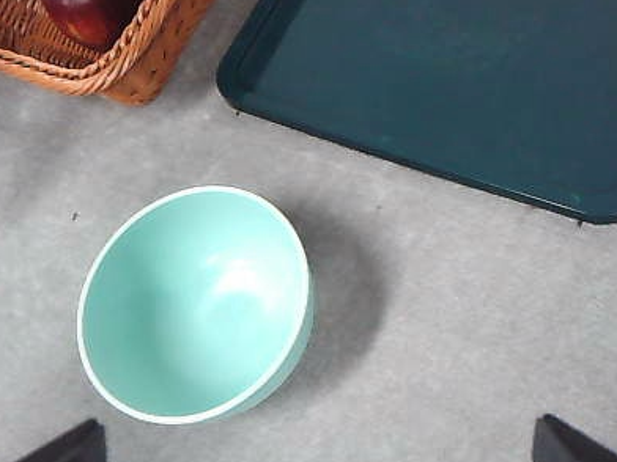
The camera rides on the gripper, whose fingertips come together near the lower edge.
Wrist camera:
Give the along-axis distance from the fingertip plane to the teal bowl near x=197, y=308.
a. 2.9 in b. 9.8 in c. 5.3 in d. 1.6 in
b
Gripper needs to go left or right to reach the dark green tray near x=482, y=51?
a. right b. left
a
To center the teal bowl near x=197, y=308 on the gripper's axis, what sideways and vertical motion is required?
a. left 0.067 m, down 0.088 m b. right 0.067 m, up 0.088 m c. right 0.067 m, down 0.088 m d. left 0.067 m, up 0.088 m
a
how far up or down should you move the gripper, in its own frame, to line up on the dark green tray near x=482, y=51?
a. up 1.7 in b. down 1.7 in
a
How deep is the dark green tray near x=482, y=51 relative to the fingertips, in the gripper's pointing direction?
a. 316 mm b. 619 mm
a
